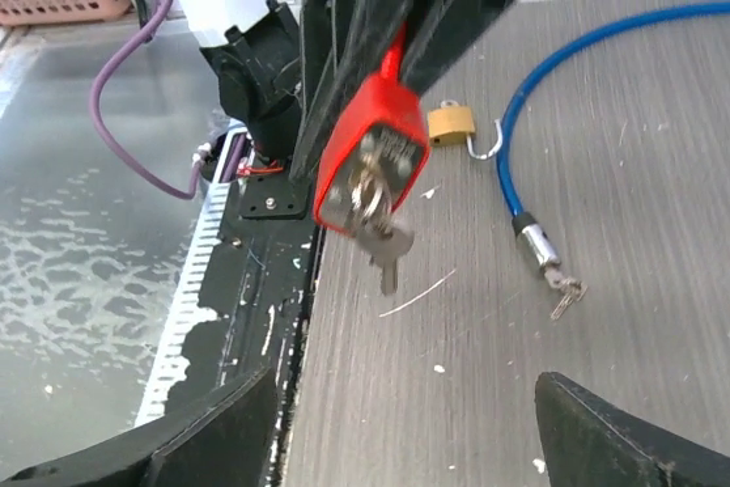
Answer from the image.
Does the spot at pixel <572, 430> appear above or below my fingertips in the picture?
Below.
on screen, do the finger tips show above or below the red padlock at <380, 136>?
Below.
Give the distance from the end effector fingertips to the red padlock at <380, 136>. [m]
Approx. 0.068 m.
